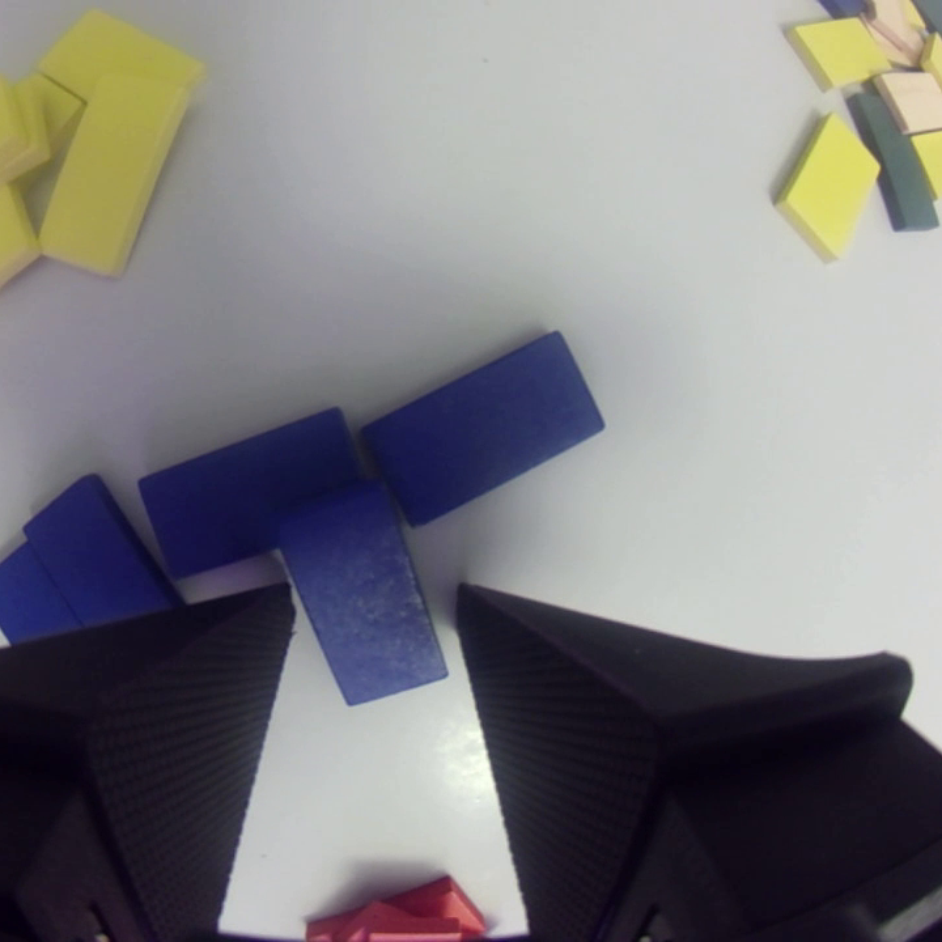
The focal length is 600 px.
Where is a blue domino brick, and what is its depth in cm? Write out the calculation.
Pixel: (506, 416)
Edge pixels: (386, 480), (583, 379)
Apparent size = sqrt((583 - 386)**2 + (480 - 379)**2) = 221 px
True size ~ 4.2 cm
Depth = focal length * true size / apparent size = 600 * 4.2 / 221 = 11.4 cm
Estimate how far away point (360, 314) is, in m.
0.114
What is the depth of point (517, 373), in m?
0.109
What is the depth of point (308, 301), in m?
0.114
